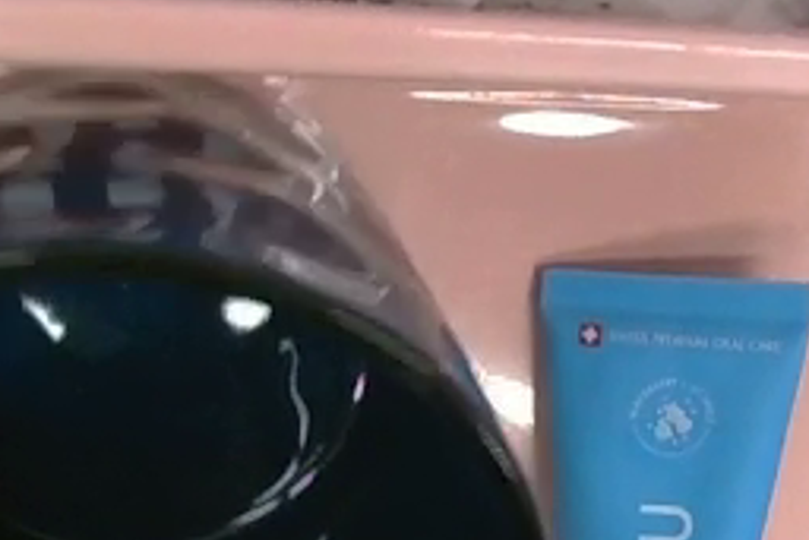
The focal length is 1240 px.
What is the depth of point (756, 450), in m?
0.213
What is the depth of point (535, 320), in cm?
21.1
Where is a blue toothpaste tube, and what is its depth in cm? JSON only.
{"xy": [668, 371], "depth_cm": 20.7}
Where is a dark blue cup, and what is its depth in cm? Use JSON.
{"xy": [86, 456], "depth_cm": 18.0}
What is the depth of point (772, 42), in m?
0.118
